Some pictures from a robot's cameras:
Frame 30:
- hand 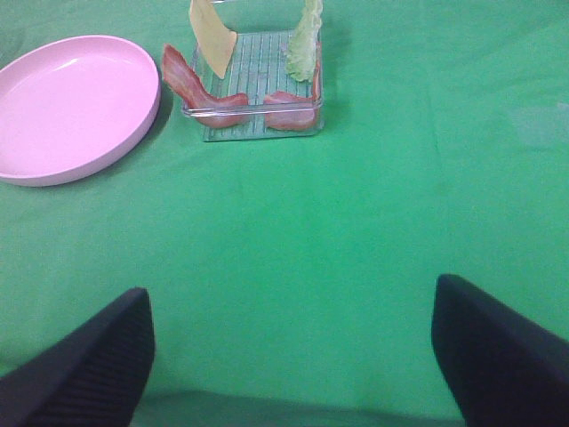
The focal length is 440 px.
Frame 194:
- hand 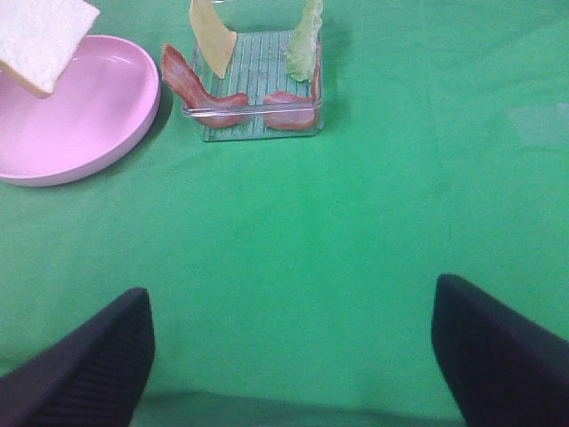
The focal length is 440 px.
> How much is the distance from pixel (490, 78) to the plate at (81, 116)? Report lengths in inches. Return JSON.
{"answer_in": 16.8}
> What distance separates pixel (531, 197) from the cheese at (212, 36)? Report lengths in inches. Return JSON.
{"answer_in": 13.9}
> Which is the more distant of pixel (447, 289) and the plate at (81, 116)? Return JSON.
{"answer": "plate at (81, 116)"}
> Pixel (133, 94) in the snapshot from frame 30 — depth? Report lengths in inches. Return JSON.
{"answer_in": 19.2}
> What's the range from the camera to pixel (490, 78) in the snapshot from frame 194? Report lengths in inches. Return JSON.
{"answer_in": 17.8}
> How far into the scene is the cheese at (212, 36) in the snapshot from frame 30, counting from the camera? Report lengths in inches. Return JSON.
{"answer_in": 19.4}
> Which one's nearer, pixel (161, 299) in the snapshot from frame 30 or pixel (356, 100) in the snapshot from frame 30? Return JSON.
{"answer": "pixel (161, 299) in the snapshot from frame 30"}
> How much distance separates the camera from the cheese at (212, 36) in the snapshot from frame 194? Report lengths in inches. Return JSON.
{"answer_in": 19.2}
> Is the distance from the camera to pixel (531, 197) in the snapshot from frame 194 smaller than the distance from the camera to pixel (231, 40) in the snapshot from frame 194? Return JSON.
{"answer": true}
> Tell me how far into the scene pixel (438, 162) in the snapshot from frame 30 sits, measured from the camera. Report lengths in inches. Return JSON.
{"answer_in": 15.8}
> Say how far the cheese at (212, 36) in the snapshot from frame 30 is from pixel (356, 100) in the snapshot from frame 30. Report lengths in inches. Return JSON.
{"answer_in": 6.9}
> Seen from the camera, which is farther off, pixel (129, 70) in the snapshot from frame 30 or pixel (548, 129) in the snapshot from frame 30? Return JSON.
{"answer": "pixel (129, 70) in the snapshot from frame 30"}
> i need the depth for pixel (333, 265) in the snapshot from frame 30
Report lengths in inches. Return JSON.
{"answer_in": 14.0}
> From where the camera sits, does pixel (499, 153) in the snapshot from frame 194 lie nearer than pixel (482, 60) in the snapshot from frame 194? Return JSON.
{"answer": true}
